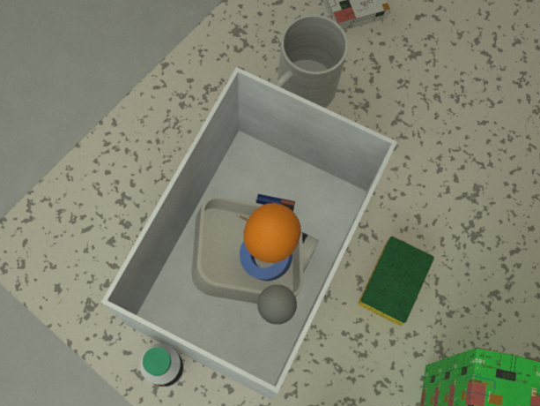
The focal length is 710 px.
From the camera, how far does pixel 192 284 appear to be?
2.948 ft

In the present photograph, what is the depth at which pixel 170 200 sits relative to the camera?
782mm

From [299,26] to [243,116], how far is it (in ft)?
0.44

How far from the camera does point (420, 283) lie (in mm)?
882

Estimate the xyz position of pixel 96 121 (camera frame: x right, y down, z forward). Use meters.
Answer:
(-0.441, -0.207, 1.806)

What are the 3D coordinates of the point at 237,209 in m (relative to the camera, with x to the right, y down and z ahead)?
(-0.039, 0.008, 0.854)

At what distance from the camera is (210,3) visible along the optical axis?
1921 millimetres

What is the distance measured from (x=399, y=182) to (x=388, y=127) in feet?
0.26

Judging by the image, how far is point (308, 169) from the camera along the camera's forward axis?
95.1cm

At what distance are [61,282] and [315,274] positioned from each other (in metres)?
0.32

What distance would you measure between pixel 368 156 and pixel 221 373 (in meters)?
0.32

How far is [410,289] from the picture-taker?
880 millimetres

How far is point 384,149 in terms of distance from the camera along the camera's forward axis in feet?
2.65

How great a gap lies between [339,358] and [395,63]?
419 millimetres

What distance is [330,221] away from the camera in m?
0.93

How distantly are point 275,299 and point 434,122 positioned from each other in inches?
15.19

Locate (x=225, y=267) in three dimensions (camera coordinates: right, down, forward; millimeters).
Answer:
(-51, 74, 811)

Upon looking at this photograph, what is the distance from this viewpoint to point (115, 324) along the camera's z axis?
0.88 metres
